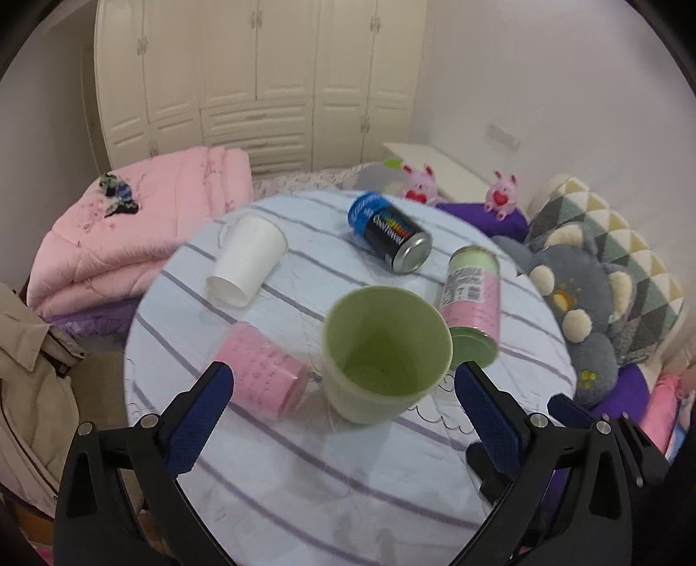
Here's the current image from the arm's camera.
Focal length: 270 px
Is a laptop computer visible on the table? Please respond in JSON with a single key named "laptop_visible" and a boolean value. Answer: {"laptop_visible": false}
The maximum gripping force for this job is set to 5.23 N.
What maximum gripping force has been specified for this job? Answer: The maximum gripping force specified is 5.23 N.
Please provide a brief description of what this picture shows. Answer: A gripper is positioned over a round table with a striped cover holding several cups and cans, in a bedroom with white wardrobes, pink bedding and plush toys.
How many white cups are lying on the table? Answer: One white cup
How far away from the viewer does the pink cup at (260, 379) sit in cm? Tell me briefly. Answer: 17.5 cm, roughly.
